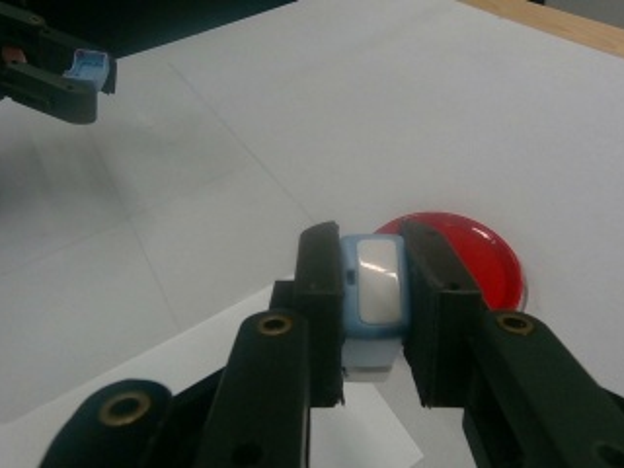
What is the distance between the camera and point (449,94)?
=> Approx. 12.7 in
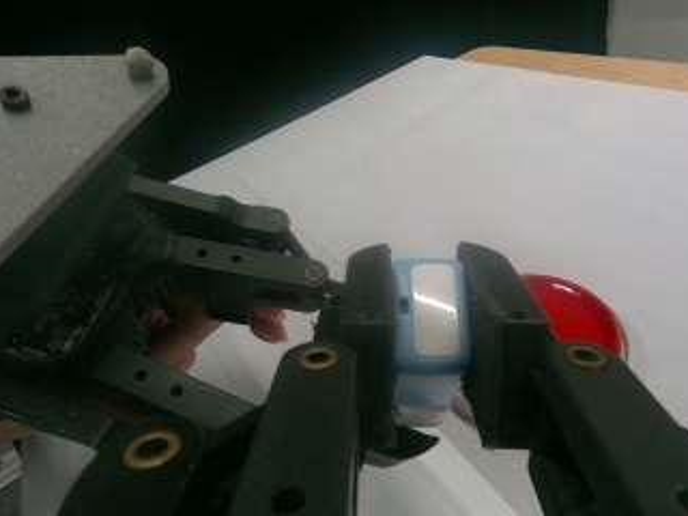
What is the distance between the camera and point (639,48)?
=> Approx. 56.3 in
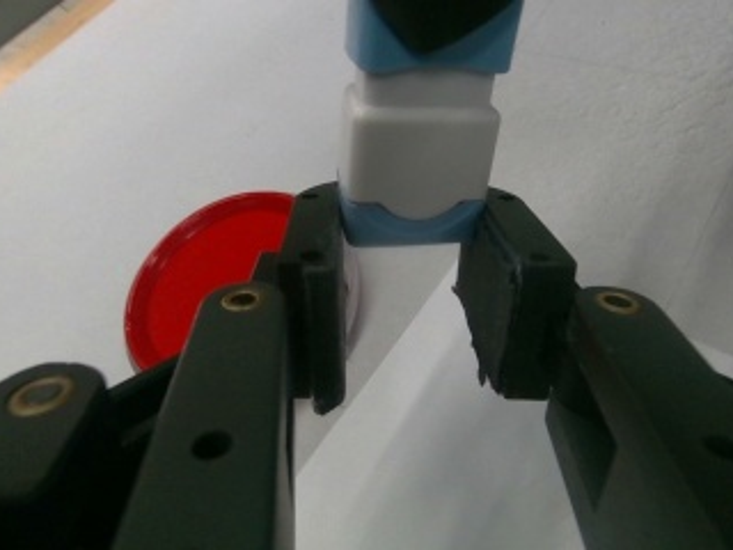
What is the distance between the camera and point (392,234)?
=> Approx. 4.1 in
